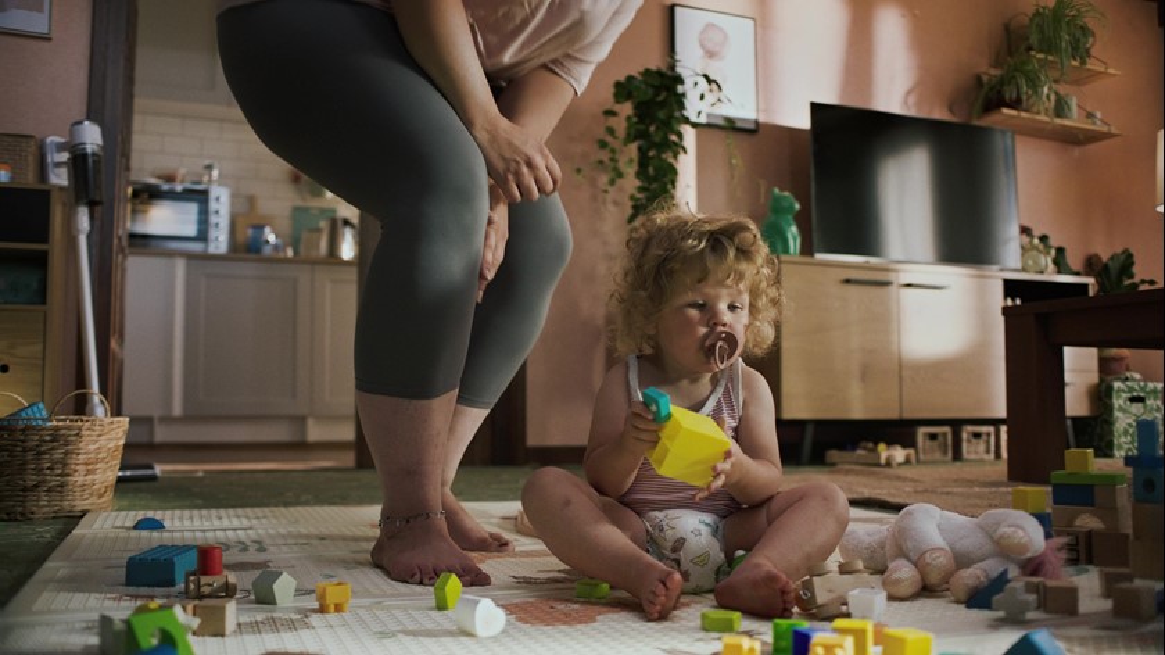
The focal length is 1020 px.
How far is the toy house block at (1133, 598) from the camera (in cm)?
51.8
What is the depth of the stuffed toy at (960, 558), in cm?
79.8
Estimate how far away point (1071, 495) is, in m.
0.789
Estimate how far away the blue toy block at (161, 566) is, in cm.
83.4
